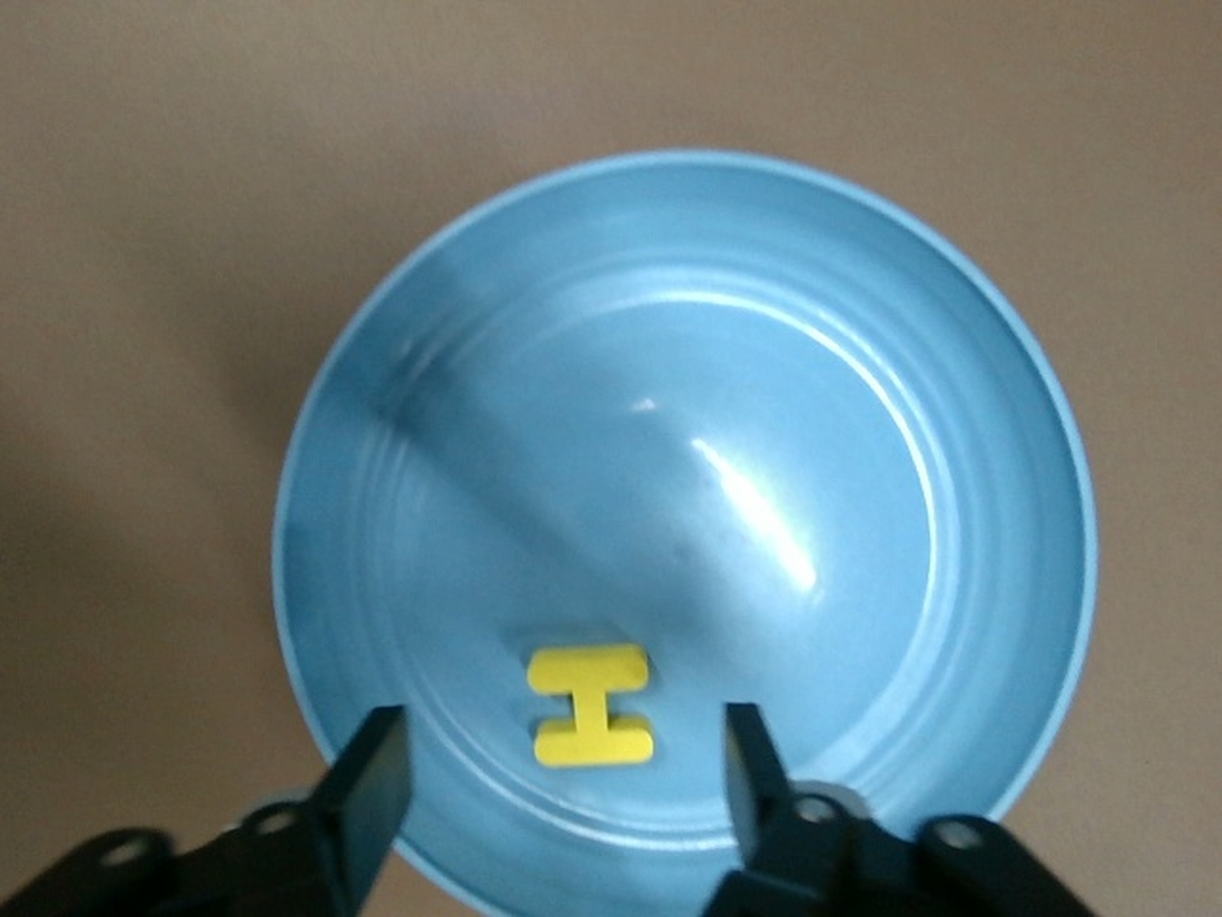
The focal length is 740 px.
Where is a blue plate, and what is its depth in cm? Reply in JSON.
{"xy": [694, 409], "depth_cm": 19.3}
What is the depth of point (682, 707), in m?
0.198
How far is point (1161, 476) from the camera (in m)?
0.201
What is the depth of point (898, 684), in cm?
19.5
